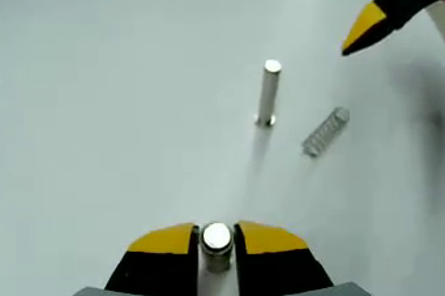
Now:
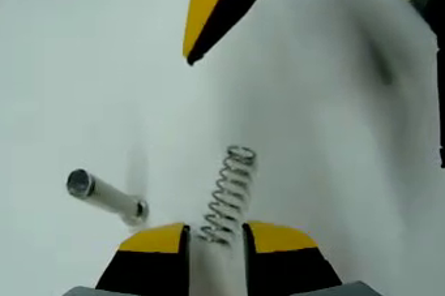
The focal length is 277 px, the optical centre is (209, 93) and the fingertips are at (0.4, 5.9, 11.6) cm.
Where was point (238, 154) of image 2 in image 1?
[339, 116]
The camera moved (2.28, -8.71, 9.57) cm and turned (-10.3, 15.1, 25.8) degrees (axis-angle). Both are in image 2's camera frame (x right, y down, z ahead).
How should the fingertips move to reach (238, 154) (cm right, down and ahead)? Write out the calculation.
Same point in image 1: (339, 116)
Lens distortion: large, but it has little effect on this depth
Without the rotation = (339, 116) rotated by (10.3, -15.1, -25.8) degrees = (248, 28)
Disparity in y = 28 - 154 = -126 px
Pixels from centre = 28 - 93 = -65 px
Depth = (focal length * move down - pixels from centre * move ahead) / disparity = (277 * (-8.71) - (-65) * 9.57) / (-126) = (-2412.67 - (-622.05)) / (-126) = -1790.62 / (-126) = 14.2 cm
Right of the camera = (x - centre x) * depth / focal length = (238 - 209) * 14.2 / 277 = 1.5 cm
Down from the camera = (y - centre y) * depth / focal length = (154 - 93) * 14.2 / 277 = 3.1 cm
Offset = (right, down, depth) - fingertips = (1.5, 3.1, 14.2) - (0.4, 5.9, 11.6) = (1.1, -2.8, 2.6) cm
Is that point where the fingertips would close? no
